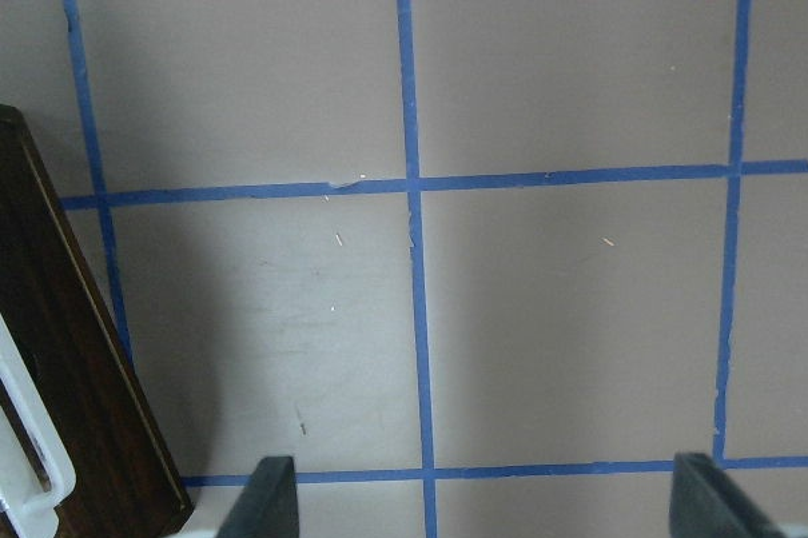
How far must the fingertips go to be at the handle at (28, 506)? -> I'd put it at 30.7 centimeters.
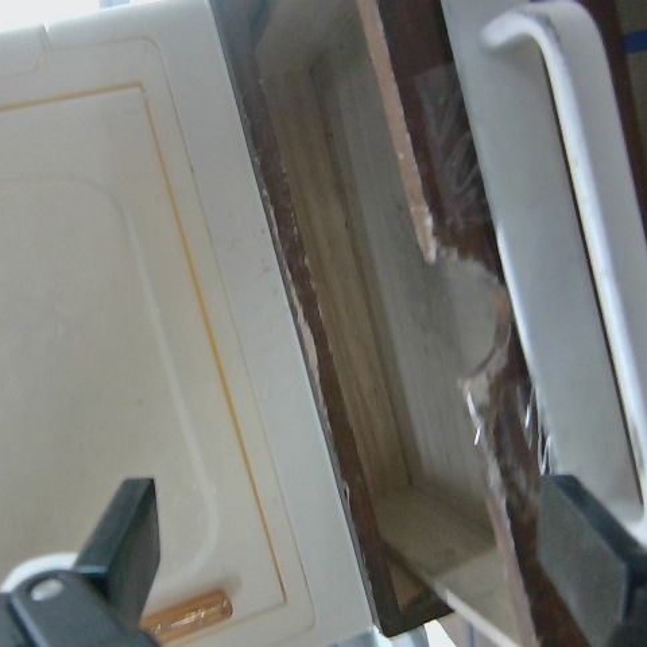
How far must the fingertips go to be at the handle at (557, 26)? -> I'd put it at 11.9 centimeters.
